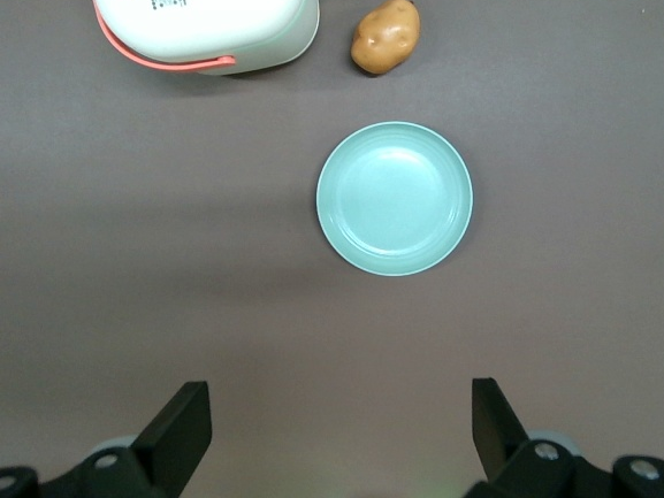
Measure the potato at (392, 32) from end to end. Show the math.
Actual size ~ 9.1 cm
Endpoints: (353, 60), (418, 14)
Size in pixels = sqrt((418 - 353)**2 + (60 - 14)**2) = 80 px
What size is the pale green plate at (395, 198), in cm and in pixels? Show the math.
Actual size ~ 20.1 cm
Endpoints: (315, 198), (473, 198)
Size in pixels = 473 - 315 = 158 px
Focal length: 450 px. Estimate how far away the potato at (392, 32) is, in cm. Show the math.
Distance = focal length * actual size / size in pixels = 450 * 9.1 / 80 = 51.2 cm
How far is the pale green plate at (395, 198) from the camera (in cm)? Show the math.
Distance = focal length * actual size / size in pixels = 450 * 20.1 / 158 = 57.2 cm
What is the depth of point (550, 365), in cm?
62.8
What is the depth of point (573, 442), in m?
0.652
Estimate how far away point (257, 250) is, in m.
0.597
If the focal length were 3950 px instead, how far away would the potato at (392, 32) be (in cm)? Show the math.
Distance = focal length * actual size / size in pixels = 3950 * 9.1 / 80 = 449.3 cm
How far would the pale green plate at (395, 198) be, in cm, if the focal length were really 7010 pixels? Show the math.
Distance = focal length * actual size / size in pixels = 7010 * 20.1 / 158 = 891.8 cm
